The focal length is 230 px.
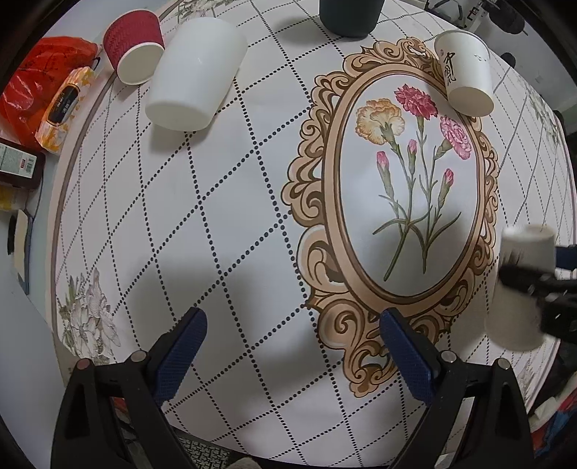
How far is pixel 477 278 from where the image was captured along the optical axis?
6.31 inches

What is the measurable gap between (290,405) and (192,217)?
19.3 centimetres

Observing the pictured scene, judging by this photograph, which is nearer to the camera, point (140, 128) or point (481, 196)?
point (481, 196)

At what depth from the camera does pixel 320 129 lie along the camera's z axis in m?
0.177

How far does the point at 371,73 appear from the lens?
0.584 feet

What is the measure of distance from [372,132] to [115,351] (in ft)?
1.235

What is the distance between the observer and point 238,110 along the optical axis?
0.182 meters

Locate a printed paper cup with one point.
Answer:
(466, 78)

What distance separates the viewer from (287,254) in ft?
0.571

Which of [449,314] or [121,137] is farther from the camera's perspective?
[121,137]

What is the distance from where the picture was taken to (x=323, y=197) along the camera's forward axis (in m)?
0.174

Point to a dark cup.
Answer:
(350, 13)

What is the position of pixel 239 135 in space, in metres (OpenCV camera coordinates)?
(-0.042, -0.086, 0.179)

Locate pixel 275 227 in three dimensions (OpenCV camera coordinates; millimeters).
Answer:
(-10, -5, 176)

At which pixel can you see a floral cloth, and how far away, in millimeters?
[253,214], 175 millimeters

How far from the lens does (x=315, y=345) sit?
0.169 m

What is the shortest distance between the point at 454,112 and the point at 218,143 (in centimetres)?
25.0

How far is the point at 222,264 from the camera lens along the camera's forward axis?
0.177 metres

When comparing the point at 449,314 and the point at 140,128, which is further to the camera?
the point at 140,128

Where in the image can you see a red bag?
(36, 80)

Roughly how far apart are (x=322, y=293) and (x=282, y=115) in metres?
0.155

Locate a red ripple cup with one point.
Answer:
(135, 45)
